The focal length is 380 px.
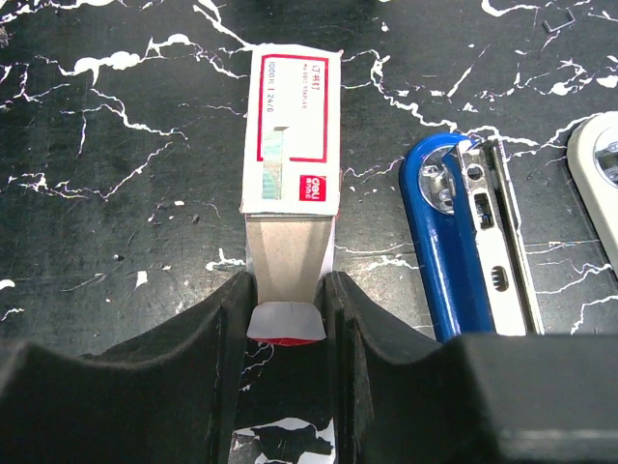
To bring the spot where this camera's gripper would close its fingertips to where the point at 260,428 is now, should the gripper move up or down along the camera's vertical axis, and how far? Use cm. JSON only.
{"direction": "down", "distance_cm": 5.8}

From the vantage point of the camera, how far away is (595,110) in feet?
0.539

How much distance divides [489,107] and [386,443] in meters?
0.150

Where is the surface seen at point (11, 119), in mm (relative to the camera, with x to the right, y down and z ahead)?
(-130, -50, 163)

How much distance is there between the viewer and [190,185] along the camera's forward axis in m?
0.160

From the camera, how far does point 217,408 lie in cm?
9.0

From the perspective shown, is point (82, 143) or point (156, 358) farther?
point (82, 143)

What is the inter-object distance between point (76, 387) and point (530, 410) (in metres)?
0.043

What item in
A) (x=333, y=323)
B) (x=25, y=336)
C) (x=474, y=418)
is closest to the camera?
(x=474, y=418)

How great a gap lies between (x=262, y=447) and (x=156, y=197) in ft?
0.356

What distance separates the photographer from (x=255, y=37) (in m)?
0.169

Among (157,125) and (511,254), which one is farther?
(157,125)

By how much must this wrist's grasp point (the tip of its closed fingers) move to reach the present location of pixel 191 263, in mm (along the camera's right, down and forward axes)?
(-40, -5, 6)

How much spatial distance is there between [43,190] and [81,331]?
6.1 cm

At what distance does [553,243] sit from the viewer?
0.157 m

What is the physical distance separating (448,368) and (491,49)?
0.173m

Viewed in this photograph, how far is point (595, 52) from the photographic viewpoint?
16.8 cm

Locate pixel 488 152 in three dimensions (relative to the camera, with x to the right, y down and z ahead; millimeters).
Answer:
(61, -28, 129)

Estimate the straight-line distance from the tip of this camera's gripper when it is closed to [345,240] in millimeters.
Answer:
28

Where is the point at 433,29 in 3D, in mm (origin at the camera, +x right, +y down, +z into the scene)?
(55, -92, 169)

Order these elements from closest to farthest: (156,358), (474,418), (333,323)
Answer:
(474,418), (156,358), (333,323)

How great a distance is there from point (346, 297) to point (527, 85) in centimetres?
13.2

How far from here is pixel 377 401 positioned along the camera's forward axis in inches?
2.38

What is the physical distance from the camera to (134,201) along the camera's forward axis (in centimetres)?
15.9

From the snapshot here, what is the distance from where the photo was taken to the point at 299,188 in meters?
0.133

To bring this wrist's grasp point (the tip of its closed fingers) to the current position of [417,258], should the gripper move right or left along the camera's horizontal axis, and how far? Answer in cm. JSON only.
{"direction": "right", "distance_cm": 5.2}
